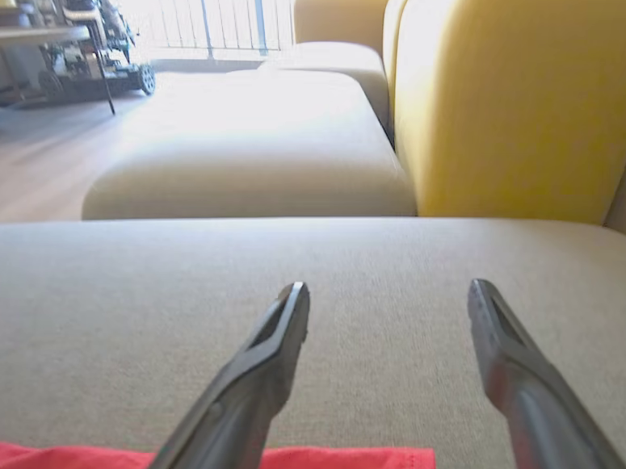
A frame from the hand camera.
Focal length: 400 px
Between point x=49, y=279 and point x=75, y=159, the one closer to the camera is point x=49, y=279.
Out of point x=391, y=234 and point x=179, y=47, the one further from the camera is point x=179, y=47.
Between point x=88, y=55 and point x=610, y=350, the one more in the foreground is point x=610, y=350.
Point x=439, y=205 has a depth from the camera of 26.1 in.
The segment joining point x=391, y=234 and point x=610, y=350 has a length of 9.6 in.
Point x=179, y=47 lies at a distance from point x=439, y=205 of about 155.4 in.
